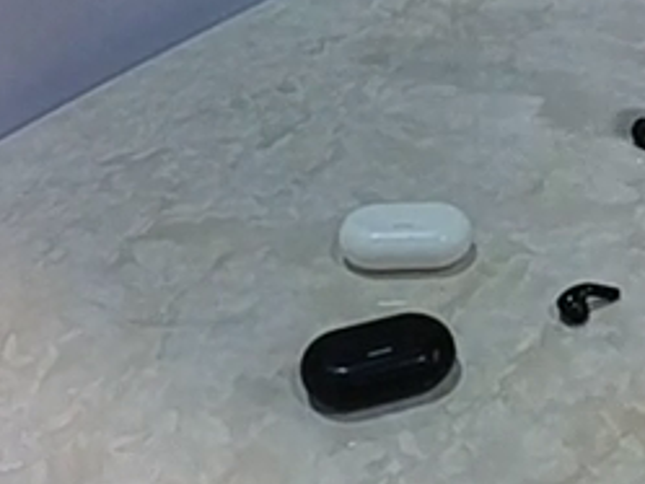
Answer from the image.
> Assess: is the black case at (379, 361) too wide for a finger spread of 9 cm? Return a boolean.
false
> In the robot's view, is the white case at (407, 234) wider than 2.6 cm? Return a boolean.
true
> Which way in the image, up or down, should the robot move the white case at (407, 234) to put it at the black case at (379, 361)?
down
